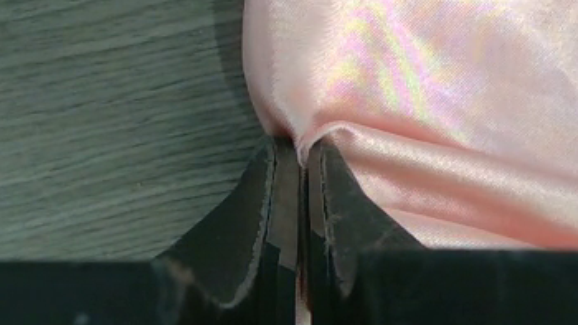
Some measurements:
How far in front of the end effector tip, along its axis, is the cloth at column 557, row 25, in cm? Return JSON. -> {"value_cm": 3.1}
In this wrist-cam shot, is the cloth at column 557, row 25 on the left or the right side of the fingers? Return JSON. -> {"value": "right"}
